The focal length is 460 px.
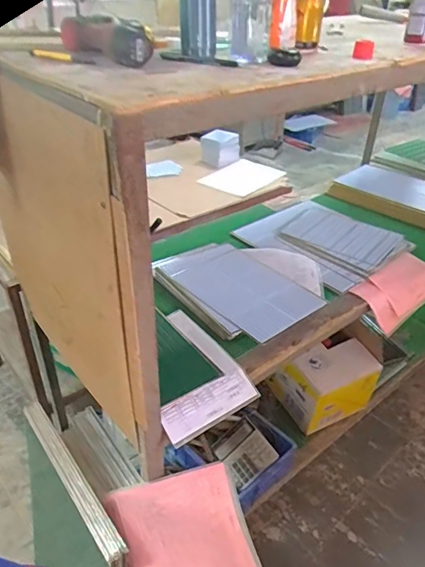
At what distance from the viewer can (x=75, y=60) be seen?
757 millimetres

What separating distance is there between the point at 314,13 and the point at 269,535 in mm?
1410

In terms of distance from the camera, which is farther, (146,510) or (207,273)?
(207,273)

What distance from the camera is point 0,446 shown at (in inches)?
66.04

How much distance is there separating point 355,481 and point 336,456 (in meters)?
0.105

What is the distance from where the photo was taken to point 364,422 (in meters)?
1.791

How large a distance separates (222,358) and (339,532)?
824mm

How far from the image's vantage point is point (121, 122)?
52.0 centimetres

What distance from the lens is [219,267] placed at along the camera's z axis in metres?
1.295

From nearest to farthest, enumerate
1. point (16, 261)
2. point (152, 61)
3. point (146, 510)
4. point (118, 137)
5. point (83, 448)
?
point (118, 137) → point (152, 61) → point (146, 510) → point (83, 448) → point (16, 261)

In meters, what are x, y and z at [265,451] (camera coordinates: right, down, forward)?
(0.164, 0.518, 1.406)

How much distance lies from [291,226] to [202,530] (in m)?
0.980

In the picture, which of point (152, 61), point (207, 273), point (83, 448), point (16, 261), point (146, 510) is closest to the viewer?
point (152, 61)

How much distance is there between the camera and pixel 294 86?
2.201 feet

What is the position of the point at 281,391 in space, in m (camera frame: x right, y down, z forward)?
(0.251, 0.390, 1.652)

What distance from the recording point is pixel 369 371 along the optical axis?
154.3 cm

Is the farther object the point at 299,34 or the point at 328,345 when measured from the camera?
the point at 328,345

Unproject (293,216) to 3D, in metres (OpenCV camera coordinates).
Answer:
(0.281, -0.231, 1.576)

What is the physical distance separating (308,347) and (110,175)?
729mm

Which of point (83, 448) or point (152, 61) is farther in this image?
point (83, 448)

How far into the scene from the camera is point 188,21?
75.0 cm

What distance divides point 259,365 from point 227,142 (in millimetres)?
1187

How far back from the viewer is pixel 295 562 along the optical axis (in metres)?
1.352
